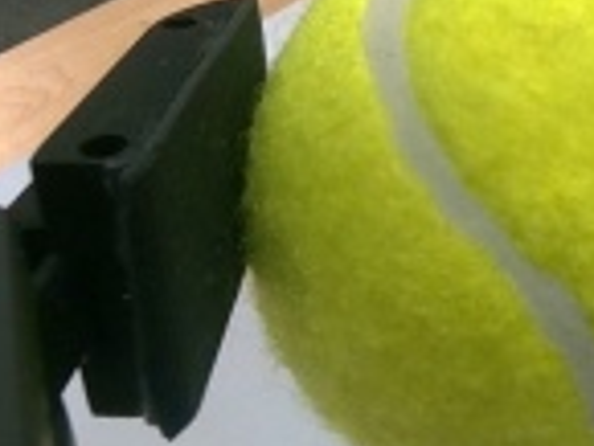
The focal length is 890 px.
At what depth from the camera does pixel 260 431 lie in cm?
32.3

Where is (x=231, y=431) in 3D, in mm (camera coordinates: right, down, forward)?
(-20, 71, 324)

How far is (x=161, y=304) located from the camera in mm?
84

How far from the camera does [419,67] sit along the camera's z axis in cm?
7.5

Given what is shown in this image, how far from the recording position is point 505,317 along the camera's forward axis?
75 millimetres

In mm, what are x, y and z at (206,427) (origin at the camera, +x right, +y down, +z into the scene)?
(-28, 69, 326)

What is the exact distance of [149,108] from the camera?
3.38 inches

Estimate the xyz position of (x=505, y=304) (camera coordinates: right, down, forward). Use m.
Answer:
(0.018, 0.007, 0.074)

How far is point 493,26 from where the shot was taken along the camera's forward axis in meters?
0.073

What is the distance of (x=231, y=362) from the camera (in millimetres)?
344

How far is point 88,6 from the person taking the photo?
167.7 cm

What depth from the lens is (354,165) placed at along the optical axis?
0.080 m
